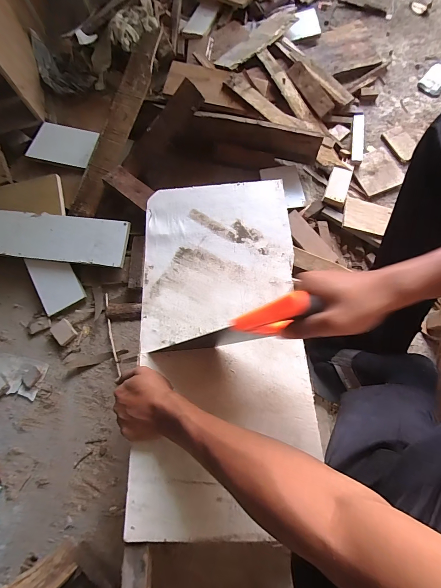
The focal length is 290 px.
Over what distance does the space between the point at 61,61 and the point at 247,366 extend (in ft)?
4.10

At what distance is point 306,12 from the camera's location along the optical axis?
957 mm

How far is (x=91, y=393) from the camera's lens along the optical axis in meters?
0.68

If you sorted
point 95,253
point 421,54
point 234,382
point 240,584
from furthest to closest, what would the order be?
point 421,54 > point 95,253 > point 240,584 > point 234,382

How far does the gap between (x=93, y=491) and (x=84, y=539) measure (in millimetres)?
78

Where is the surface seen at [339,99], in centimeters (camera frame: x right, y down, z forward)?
(35.5, -57.9, 87.5)

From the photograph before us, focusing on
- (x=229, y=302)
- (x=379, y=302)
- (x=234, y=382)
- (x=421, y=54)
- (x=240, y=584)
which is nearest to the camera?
(x=379, y=302)

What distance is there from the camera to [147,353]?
0.47 m

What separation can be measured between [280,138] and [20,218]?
697 millimetres

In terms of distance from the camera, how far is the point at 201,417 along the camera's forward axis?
360 mm

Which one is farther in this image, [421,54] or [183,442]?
[421,54]

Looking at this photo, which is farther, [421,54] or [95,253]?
[421,54]

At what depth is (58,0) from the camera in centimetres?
106.1

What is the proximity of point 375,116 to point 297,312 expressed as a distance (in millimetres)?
905

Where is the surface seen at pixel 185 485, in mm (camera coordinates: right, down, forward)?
(-48, 264, 406)

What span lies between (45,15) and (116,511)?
1569 millimetres

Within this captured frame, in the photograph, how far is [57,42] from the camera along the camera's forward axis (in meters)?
1.05

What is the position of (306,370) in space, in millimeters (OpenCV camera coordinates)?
(131, 116, 446)

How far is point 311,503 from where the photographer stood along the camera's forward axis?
0.24m

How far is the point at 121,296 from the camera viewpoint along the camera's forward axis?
726mm

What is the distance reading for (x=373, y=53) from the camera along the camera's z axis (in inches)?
37.17

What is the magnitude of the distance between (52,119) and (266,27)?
0.73 m

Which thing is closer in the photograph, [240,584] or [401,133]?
[240,584]
